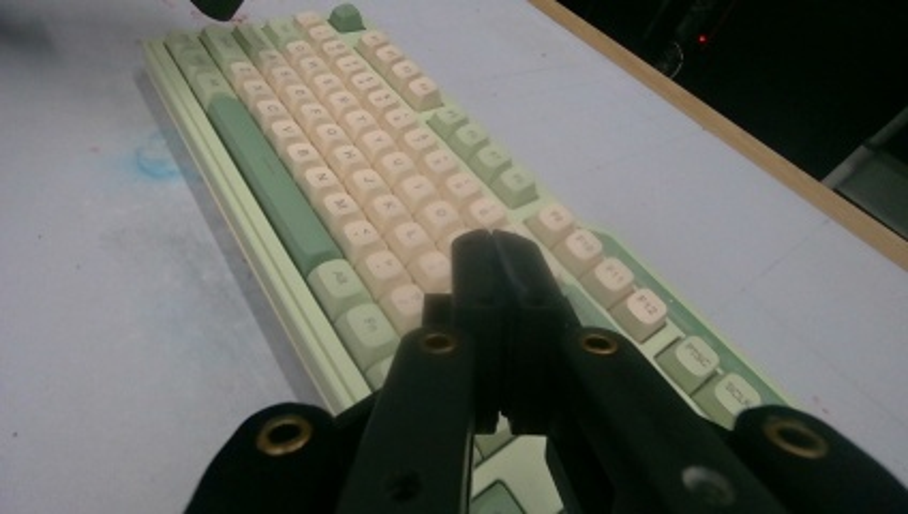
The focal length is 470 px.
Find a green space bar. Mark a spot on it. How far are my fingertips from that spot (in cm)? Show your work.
Where the fingertips would meet: pixel (489, 283), depth ≈ 11.2 cm
Green space bar: pixel (298, 225), depth ≈ 19.2 cm
Ahead = object depth − fingertip depth = 19.2 − 11.2 = 8.0 cm
Right of the fingertips ≈ -7.3 cm
Down from the fingertips ≈ -1.9 cm
Total distance = √(ahead² + right² + down²) = √(8.0² + (-7.3)² + (-1.9)²) = 11.0 cm
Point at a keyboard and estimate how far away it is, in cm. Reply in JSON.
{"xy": [354, 168], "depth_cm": 22.3}
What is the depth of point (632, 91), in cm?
42.3
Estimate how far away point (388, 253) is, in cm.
19.2
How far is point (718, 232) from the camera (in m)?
0.31
